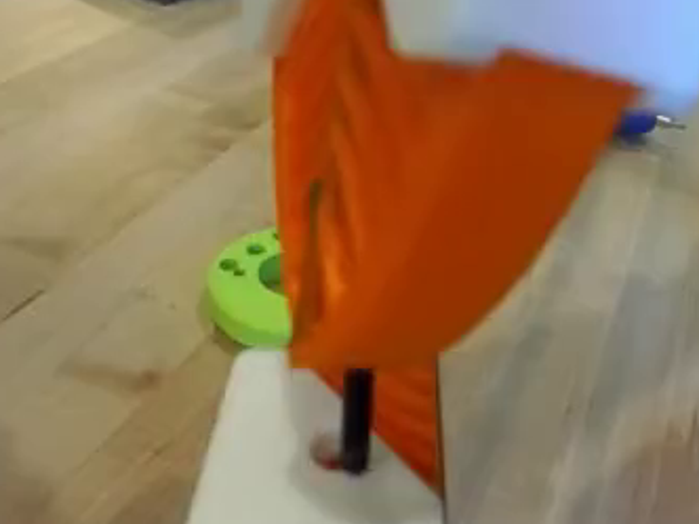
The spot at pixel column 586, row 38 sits 8.2 cm from the camera.
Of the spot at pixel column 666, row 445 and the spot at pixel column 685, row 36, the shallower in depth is the spot at pixel column 685, row 36.
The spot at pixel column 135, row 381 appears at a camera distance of 37.3 cm.
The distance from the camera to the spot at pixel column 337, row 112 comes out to 12.6 cm.
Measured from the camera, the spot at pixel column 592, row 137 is 8.9 cm away.
